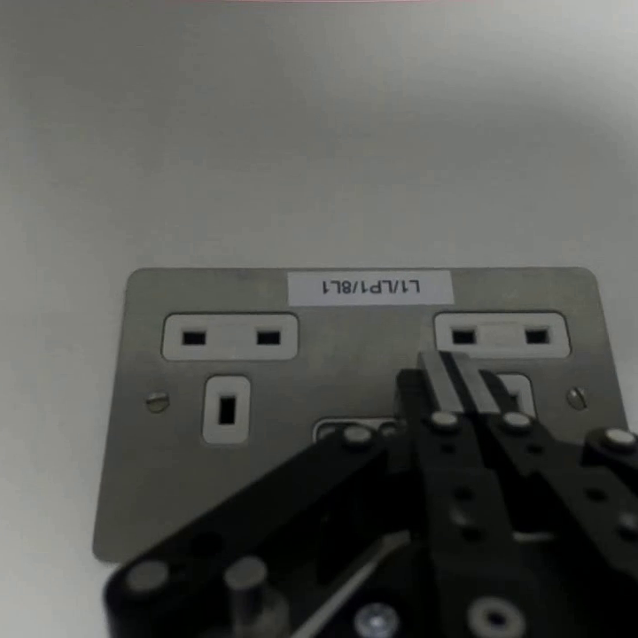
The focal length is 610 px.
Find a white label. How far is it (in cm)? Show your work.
Location: (324, 286)
Endpoints: (288, 289), (452, 287)
Size in the image = √((452 - 288)² + (289 - 287)²) = 164 px
True size ≈ 5.1 cm
Distance from the camera = focal length · true size / size in the image = 610 · 5.1 / 164 = 19.0 cm
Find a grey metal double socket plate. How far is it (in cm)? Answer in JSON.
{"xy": [171, 475], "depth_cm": 16.6}
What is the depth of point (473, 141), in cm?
21.2
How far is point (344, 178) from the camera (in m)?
0.206
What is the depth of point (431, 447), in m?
0.114
